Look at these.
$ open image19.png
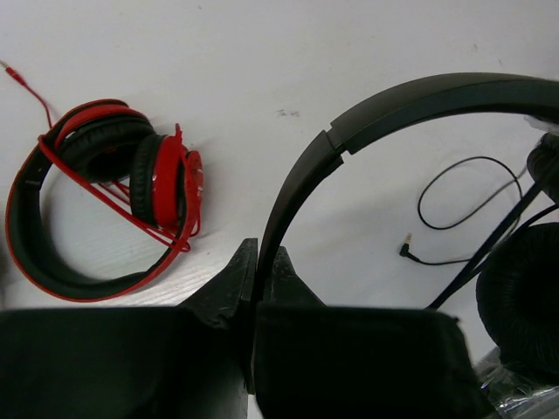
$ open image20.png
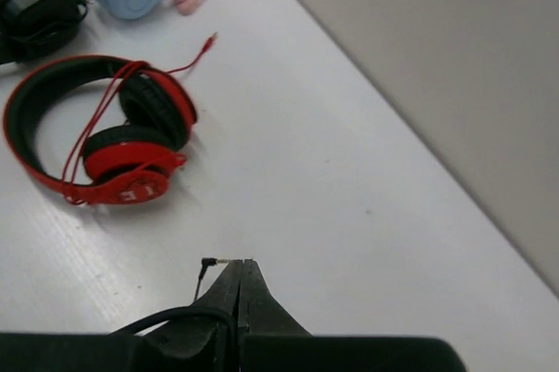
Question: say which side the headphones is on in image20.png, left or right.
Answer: left

